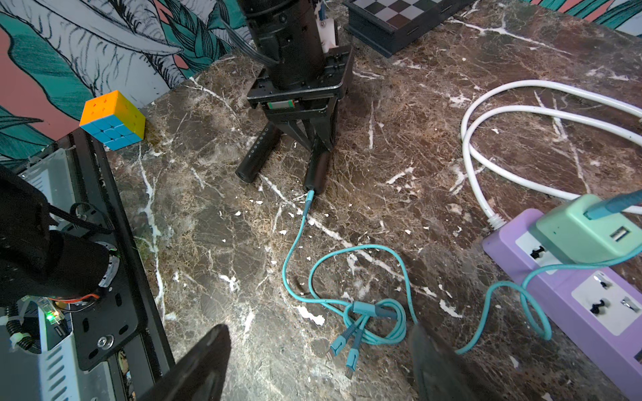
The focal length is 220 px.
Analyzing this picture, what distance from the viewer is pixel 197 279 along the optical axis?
26.6 centimetres

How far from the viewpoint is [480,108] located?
1.000ft

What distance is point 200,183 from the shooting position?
0.326m

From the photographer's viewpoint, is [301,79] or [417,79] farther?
[417,79]

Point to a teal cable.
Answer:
(292,251)

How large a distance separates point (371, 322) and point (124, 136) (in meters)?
0.453

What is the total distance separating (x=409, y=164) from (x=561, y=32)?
1.065 feet

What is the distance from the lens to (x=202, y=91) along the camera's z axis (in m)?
0.418

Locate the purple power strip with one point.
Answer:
[590, 312]

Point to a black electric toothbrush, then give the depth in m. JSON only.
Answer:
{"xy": [317, 169], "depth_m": 0.276}

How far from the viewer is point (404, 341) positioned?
0.210 m

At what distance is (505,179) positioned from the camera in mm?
259

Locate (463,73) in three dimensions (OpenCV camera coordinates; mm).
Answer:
(219, -185, 336)

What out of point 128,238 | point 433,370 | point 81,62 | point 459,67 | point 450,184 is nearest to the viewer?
point 433,370

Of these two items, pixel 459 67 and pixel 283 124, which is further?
pixel 459 67

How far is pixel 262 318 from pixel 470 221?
24.5cm

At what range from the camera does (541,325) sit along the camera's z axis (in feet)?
0.649

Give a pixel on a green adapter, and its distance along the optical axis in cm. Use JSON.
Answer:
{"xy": [583, 229], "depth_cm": 15.7}

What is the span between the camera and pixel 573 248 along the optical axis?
170 mm

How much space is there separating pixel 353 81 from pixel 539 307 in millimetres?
346

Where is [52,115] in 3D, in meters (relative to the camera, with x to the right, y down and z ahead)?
(-0.469, -0.150, 0.397)
